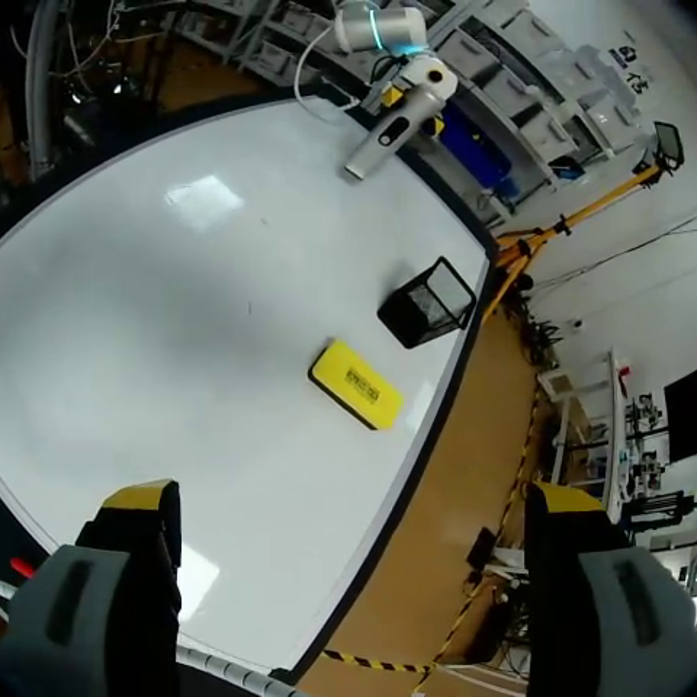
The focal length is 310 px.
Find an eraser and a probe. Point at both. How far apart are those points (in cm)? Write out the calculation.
Eraser: pixel (357, 384), depth ≈ 33.6 cm
Probe: pixel (382, 128), depth ≈ 33.9 cm
Difference across the image ≈ 34.8 cm
Depth difference = 33.9 - 33.6 = 0.3 cm
Straight-line distance = √(difference across the image² + depth difference²) = √(34.8² + 0.3²) = 34.8 cm
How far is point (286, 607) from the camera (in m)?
0.234
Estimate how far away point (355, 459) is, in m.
0.332
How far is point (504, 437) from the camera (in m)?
1.764
